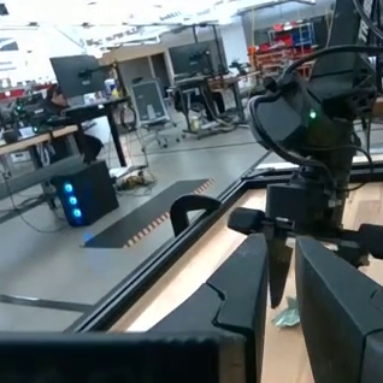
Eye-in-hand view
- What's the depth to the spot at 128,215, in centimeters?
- 370.8 cm.
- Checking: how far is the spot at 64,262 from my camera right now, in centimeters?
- Depth: 305.9 cm.
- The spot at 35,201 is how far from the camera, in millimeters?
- About 4043 mm from the camera.
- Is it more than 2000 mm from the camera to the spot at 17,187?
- Yep.
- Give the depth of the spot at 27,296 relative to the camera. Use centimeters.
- About 265.8 cm.
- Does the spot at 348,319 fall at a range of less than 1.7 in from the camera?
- Nope.
